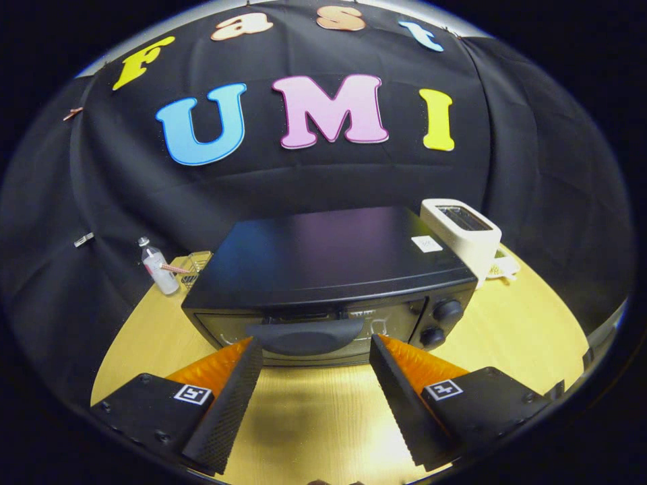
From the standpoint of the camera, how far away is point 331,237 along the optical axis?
279mm

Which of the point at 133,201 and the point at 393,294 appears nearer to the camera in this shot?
the point at 393,294

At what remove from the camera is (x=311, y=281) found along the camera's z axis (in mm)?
199

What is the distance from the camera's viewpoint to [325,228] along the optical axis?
0.304 m

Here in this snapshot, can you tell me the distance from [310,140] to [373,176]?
0.266 meters

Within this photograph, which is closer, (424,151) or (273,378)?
(273,378)

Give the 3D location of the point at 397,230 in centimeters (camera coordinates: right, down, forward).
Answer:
(9.7, -1.8, 27.9)

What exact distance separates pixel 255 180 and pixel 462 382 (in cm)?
76.7

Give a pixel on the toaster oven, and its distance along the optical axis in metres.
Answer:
[332,269], 0.214 metres

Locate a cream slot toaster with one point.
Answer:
(461,232)

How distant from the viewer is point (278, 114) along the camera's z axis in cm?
61.2

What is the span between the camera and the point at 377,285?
18.5 cm

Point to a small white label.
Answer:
(426,244)

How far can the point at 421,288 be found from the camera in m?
0.176

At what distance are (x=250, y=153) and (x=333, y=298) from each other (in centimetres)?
67.4

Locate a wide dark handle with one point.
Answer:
(305, 335)

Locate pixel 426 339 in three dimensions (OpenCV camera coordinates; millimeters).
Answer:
(116, 120, 203)

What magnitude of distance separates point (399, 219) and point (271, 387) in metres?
0.339

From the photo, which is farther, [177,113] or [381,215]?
[177,113]

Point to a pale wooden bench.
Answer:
(521, 323)

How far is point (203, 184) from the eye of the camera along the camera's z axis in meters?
0.668

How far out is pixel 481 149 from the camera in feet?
2.443

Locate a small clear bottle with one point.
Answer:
(157, 266)
